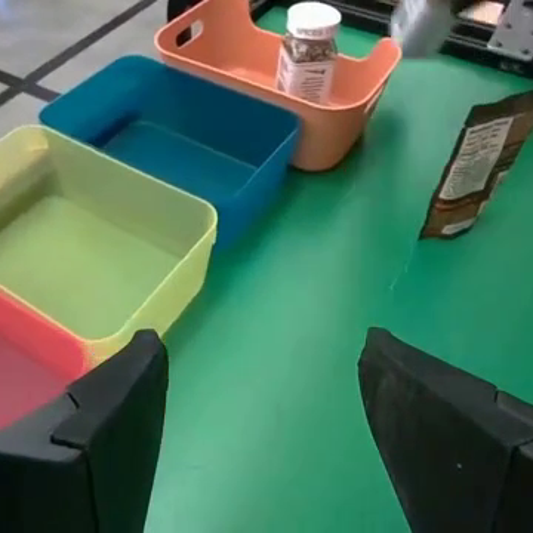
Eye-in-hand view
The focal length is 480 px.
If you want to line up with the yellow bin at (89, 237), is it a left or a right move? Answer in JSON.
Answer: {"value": "left"}
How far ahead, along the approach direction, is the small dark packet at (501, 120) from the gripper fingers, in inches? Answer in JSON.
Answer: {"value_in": 9.3}
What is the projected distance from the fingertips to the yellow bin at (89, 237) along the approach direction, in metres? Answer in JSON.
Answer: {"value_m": 0.275}
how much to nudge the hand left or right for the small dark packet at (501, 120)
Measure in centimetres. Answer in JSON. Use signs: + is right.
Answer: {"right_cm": 17.8}
